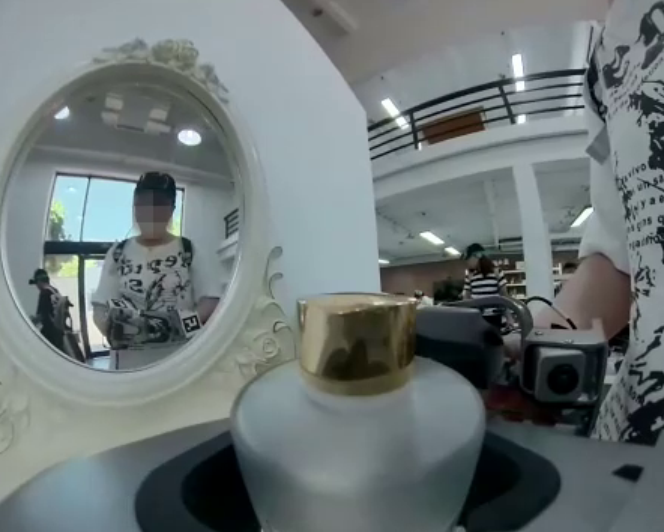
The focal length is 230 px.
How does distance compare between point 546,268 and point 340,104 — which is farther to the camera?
point 546,268

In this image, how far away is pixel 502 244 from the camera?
14.287 feet

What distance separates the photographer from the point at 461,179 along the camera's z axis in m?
2.54

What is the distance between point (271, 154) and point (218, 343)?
46.2 centimetres

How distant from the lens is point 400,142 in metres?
3.18

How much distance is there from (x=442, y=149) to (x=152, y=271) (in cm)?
309.6

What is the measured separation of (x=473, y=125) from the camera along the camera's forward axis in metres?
2.53

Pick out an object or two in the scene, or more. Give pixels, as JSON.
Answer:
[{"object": "larger frosted bottle", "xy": [356, 438]}, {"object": "gold cap", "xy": [356, 338]}]

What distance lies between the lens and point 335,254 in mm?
749

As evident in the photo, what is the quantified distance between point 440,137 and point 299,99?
2.95 metres

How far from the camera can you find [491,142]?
2117 millimetres

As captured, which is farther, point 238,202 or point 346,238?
point 346,238

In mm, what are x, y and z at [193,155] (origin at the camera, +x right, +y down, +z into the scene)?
(-310, -253, 461)

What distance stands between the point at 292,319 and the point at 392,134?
3616 mm

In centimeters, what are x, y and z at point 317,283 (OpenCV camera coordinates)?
(-4.1, 4.8, 64.5)

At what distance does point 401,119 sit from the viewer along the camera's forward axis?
3145mm

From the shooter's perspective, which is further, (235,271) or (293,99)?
(293,99)

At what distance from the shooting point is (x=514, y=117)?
2153mm
